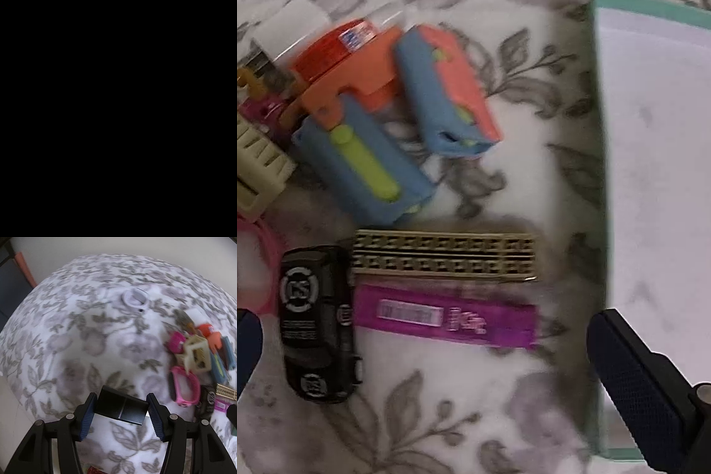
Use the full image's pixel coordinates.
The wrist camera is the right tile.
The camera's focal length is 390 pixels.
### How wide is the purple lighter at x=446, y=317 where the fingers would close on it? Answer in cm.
2 cm

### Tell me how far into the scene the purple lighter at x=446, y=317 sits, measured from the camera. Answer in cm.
15 cm

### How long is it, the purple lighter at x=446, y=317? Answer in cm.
8 cm

